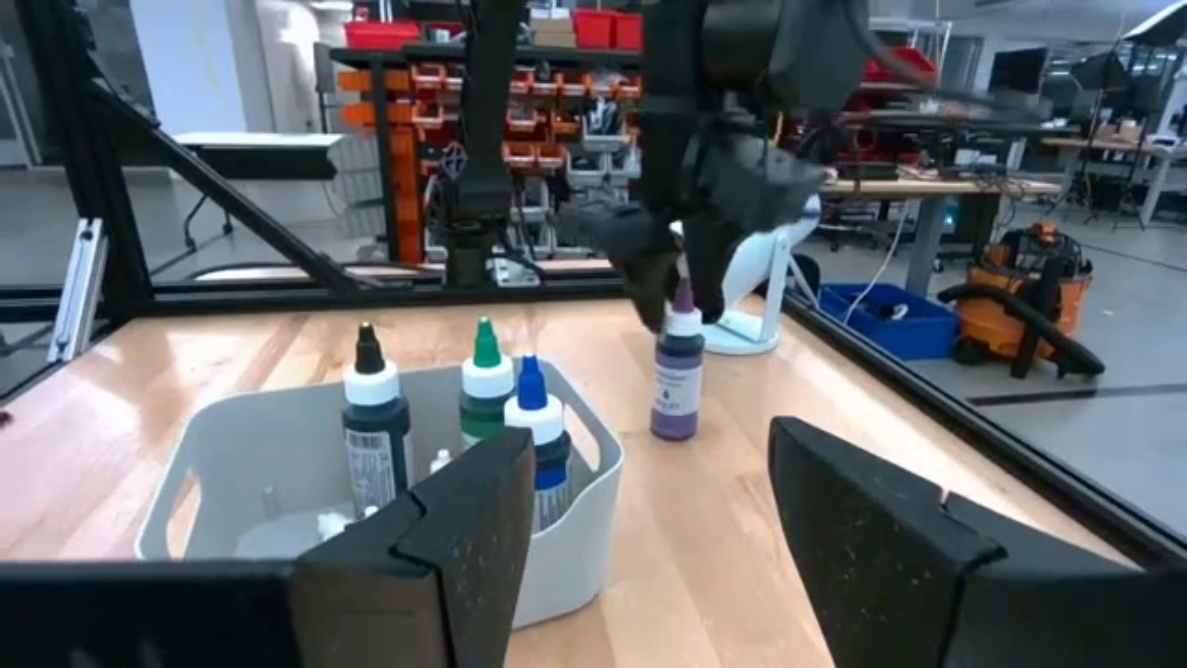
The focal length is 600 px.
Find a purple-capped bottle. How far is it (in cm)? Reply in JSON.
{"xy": [681, 342], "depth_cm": 41.6}
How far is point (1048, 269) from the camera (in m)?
2.299
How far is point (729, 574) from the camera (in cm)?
32.0
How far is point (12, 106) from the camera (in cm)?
409.1
